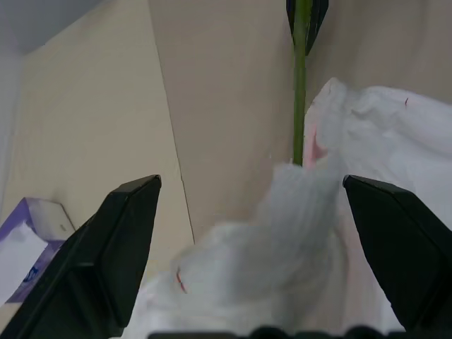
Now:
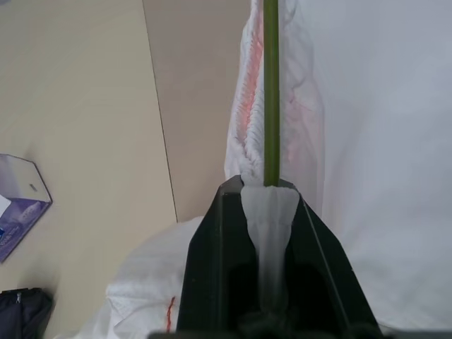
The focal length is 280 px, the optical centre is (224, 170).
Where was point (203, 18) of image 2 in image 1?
[216, 75]
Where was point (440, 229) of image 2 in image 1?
hidden
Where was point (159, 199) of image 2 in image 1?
[183, 239]
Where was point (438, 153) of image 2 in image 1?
[424, 200]
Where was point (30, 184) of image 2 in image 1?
[60, 225]
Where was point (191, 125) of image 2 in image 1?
[210, 172]
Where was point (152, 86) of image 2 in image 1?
[173, 135]
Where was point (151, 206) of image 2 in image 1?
[176, 246]
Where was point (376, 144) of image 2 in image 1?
hidden
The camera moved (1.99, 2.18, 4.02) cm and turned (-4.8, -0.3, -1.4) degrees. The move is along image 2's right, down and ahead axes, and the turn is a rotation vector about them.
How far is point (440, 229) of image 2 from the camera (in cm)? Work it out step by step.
Same point in image 1: hidden, so can't triangulate
Depth by eye: about 17.8 cm
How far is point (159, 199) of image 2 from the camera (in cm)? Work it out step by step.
Same point in image 1: (183, 239)
Lens distortion: small
With the camera's turn undone = (183, 239) rotated by (4.8, 0.3, 1.4) degrees = (184, 214)
Disparity in x = 184 - 159 = 25 px
Pixels from centre = 184 - 224 = -40 px
Depth = (focal length * move right - pixels from centre * move ahead) / disparity = (280 * 1.99 - (-40) * 4.02) / 25 = (557.2 - (-160.8)) / 25 = 718 / 25 = 28.7 cm
